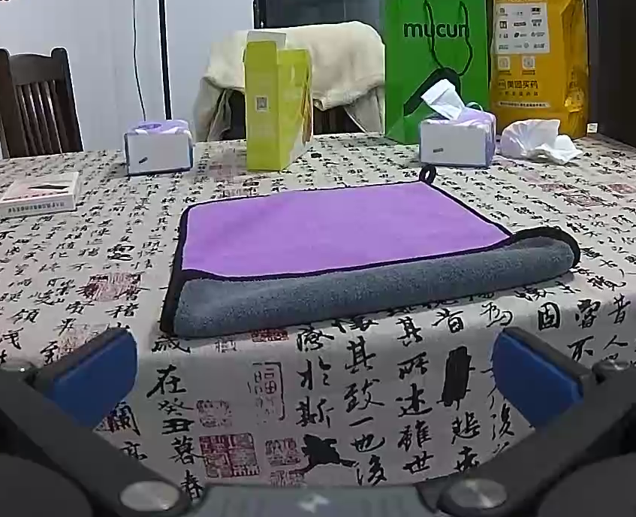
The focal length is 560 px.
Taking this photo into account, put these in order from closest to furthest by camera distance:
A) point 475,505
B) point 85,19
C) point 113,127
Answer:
point 475,505
point 85,19
point 113,127

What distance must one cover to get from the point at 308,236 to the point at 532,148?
0.453 metres

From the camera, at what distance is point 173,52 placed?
2070 mm

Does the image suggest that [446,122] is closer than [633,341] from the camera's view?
No

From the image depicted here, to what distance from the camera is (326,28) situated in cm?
168.5

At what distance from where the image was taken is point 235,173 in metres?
0.767

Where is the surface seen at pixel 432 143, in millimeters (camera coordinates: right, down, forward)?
(160, -157, 759)

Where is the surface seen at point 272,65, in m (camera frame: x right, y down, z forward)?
(-0.061, -0.258, 0.720)

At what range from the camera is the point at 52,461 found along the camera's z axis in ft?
0.217

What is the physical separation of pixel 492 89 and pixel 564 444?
1018mm

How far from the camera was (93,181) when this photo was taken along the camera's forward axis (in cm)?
76.0

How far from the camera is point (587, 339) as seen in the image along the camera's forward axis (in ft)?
1.179

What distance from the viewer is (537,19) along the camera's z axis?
0.877 m

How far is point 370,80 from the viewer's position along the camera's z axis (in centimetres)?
169.6

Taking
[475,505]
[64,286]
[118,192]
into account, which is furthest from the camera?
[118,192]

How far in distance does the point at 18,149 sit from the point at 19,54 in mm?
258

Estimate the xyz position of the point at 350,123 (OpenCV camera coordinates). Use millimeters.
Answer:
(105, -434, 1777)

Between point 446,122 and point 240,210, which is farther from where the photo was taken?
point 446,122

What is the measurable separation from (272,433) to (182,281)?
11.2 cm

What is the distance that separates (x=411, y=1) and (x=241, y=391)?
770 millimetres

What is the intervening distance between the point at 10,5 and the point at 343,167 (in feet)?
3.057

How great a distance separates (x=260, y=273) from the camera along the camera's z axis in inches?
16.21

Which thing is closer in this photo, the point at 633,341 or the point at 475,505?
the point at 475,505
